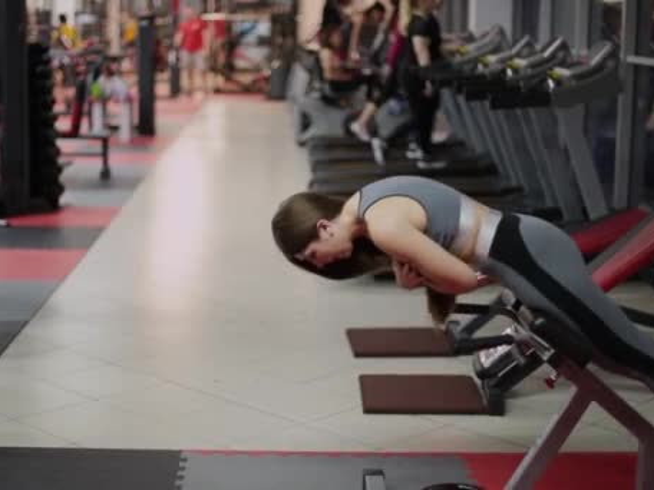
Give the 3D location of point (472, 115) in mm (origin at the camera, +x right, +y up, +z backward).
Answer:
(1057, 943, -10839)

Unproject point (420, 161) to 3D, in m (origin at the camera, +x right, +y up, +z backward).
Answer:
(0.70, 0.62, -11.05)

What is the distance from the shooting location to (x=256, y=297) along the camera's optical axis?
750 cm

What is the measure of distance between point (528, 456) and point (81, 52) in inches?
362

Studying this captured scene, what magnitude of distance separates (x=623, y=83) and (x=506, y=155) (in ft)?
5.54

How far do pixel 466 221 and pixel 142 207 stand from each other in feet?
22.9

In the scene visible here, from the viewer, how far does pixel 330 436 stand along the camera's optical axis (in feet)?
16.7

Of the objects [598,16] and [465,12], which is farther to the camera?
[465,12]

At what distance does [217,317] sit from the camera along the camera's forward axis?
7.03m

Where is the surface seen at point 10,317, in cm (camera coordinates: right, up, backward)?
(-147, -34, -689)

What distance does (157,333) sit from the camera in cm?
666

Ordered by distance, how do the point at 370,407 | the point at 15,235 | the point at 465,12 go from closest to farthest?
the point at 370,407 → the point at 15,235 → the point at 465,12

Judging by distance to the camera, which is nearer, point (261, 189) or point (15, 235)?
point (15, 235)

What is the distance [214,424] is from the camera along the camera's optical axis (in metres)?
5.22

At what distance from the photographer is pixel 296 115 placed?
16434 mm

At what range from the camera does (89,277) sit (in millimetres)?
7950

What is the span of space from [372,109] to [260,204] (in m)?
2.37

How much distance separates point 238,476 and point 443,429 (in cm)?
89

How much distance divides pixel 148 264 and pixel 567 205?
235 centimetres

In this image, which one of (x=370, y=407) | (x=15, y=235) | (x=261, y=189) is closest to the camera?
(x=370, y=407)

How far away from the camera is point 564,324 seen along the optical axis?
12.4ft

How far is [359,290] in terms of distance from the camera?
7619 mm

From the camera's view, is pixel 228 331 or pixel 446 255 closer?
pixel 446 255
